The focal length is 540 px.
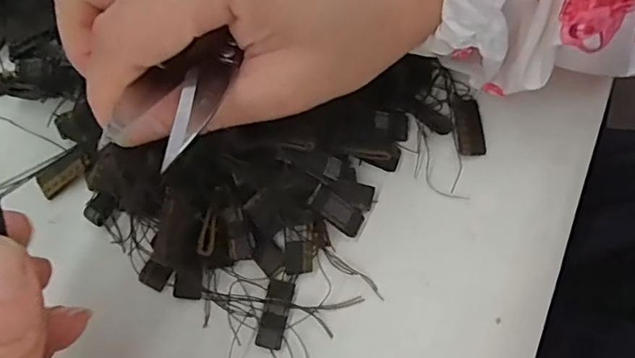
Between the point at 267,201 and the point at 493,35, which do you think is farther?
the point at 267,201

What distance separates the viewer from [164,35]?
136mm

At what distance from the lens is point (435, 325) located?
19.3cm

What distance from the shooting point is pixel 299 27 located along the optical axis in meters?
0.14

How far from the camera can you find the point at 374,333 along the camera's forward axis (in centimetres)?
19.3

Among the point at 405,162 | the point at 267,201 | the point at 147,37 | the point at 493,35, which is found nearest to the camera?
the point at 147,37

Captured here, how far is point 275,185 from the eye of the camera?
0.18m

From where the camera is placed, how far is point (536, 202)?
0.681 ft

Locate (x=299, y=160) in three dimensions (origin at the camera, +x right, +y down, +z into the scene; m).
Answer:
(-0.006, -0.006, 0.184)

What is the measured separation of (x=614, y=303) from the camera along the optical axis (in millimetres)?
329

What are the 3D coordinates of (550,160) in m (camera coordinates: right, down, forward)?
(0.091, -0.007, 0.210)

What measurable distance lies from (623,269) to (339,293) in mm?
246

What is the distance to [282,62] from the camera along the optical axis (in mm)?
148

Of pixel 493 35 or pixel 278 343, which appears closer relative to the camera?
pixel 493 35

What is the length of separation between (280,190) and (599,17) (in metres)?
0.11

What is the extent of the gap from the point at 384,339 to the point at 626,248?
0.833ft

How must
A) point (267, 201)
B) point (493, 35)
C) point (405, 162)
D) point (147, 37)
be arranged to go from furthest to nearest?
point (405, 162) → point (267, 201) → point (493, 35) → point (147, 37)

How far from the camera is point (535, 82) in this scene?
0.586ft

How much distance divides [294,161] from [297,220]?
0.02 m

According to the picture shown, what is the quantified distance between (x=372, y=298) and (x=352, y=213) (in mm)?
32

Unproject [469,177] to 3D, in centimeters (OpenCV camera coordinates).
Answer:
(5.9, -0.1, 20.9)
